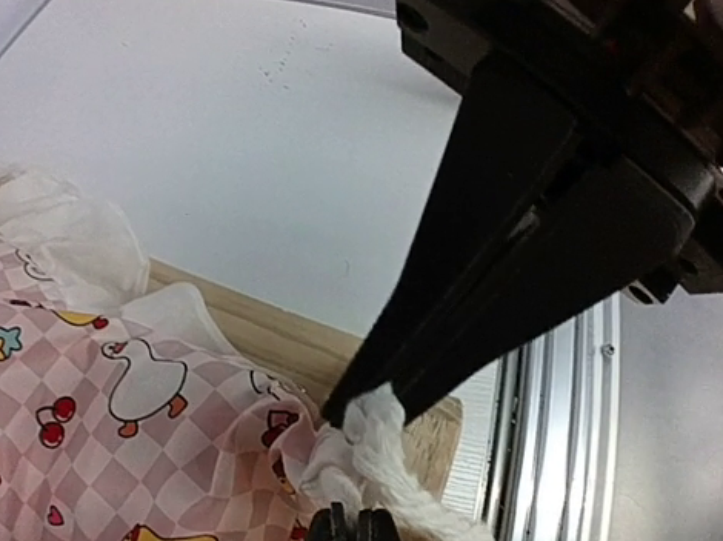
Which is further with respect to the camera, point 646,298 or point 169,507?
point 169,507

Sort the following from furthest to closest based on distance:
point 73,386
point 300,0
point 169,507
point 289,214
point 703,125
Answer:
point 300,0
point 289,214
point 73,386
point 169,507
point 703,125

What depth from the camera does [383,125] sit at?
0.556m

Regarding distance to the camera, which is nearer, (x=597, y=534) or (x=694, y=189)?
(x=694, y=189)

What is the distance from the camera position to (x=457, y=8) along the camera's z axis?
0.087 meters

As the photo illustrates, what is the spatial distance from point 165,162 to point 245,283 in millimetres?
168

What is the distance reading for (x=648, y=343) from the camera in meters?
0.453

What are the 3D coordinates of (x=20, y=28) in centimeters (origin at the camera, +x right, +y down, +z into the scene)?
(-51.7, -36.6, 61.9)

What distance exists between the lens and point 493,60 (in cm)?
8.6

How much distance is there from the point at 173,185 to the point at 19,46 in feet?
1.279

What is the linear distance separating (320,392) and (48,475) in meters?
0.171

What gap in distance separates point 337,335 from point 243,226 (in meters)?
0.194

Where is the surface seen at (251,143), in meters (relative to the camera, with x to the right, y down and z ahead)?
(-0.115, -0.133, 0.529)

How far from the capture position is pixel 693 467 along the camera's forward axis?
1.305 feet

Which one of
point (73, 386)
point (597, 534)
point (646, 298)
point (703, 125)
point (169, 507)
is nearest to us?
point (703, 125)

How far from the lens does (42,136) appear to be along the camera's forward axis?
0.518 metres

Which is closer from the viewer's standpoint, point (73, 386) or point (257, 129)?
point (73, 386)

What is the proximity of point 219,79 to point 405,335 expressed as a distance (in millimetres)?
558

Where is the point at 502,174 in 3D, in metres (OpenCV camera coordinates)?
(0.024, -0.017, 0.087)

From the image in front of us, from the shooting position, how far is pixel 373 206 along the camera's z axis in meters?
0.507

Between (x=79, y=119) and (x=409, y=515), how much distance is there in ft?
1.967

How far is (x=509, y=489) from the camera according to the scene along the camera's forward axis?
38.8 centimetres

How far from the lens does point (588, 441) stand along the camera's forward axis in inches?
15.90
